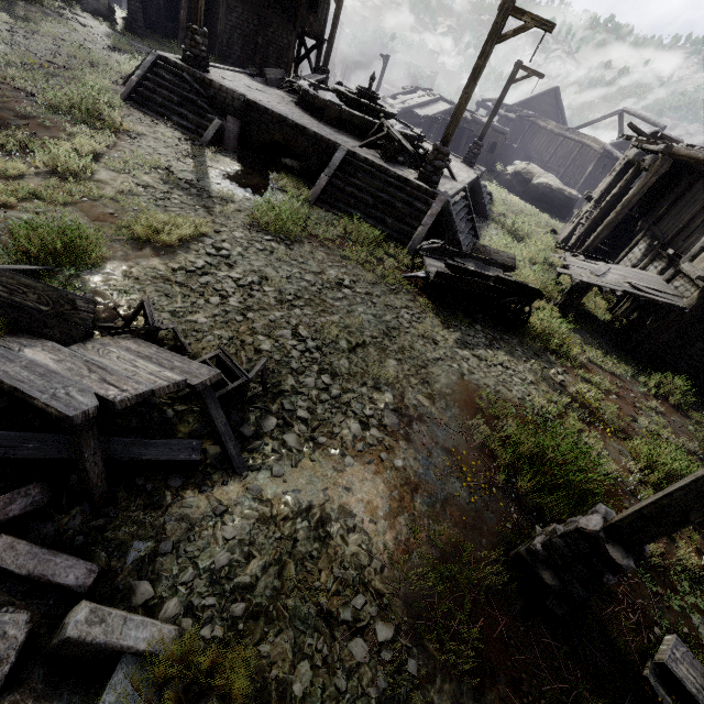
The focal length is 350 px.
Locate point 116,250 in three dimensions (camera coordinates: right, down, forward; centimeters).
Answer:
(-425, -183, 634)

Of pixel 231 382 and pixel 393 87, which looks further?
pixel 393 87

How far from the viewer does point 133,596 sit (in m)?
3.02

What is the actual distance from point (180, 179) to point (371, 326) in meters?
6.65

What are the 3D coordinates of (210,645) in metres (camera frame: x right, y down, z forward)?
(-1.15, 2.38, 2.86)

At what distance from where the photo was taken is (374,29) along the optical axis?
70.7 metres

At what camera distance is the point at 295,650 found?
3125 millimetres

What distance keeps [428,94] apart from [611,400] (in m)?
33.9

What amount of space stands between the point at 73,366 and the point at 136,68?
51.0ft

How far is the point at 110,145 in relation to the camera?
947 centimetres

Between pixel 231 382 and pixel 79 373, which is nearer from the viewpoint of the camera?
pixel 79 373

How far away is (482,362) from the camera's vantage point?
25.5 ft

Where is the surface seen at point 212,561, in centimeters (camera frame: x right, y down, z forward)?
(-134, 203, 340)

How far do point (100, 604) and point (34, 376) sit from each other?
2.13 m

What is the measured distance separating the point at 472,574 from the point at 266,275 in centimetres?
610

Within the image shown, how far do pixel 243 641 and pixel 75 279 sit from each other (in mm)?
5518

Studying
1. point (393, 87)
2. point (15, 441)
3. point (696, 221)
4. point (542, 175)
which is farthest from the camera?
point (393, 87)

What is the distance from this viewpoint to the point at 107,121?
33.3 ft

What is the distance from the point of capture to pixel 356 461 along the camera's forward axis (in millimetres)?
4789

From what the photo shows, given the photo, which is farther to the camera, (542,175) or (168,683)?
(542,175)

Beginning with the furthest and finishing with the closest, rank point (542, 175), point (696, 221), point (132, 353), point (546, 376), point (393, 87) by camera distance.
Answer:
point (393, 87) > point (542, 175) > point (696, 221) > point (546, 376) > point (132, 353)

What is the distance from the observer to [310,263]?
8.44m

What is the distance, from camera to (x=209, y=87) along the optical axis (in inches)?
496
